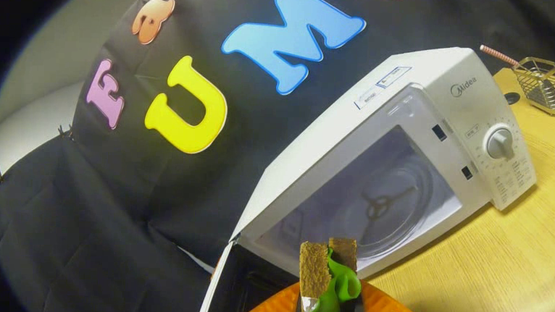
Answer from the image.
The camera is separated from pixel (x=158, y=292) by 69.7cm.
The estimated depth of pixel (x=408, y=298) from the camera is 23.1cm.
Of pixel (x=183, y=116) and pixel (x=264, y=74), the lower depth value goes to pixel (x=264, y=74).
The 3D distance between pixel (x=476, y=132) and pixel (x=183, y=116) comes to 77.4cm.
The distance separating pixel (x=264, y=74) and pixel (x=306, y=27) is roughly 19.6cm.
